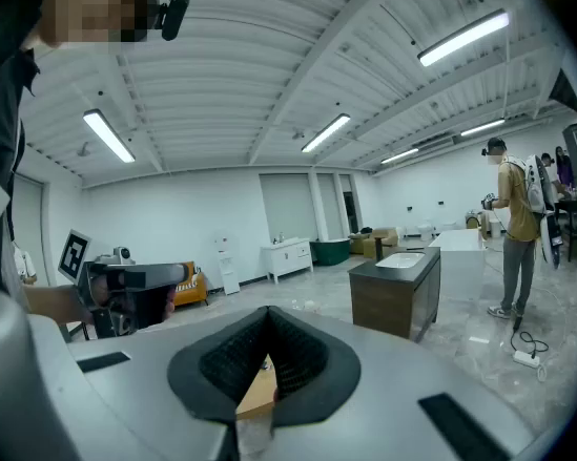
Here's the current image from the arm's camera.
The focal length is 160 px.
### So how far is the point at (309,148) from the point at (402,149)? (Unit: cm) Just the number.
314

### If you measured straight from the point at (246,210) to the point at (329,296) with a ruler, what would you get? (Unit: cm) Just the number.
247

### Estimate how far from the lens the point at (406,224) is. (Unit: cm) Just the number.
489

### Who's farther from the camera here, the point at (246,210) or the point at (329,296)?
point at (246,210)

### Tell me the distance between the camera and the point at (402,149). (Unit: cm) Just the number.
386

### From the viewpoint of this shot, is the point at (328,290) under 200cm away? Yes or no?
No

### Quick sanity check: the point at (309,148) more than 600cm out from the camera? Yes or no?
No

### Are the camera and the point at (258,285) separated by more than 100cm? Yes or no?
Yes

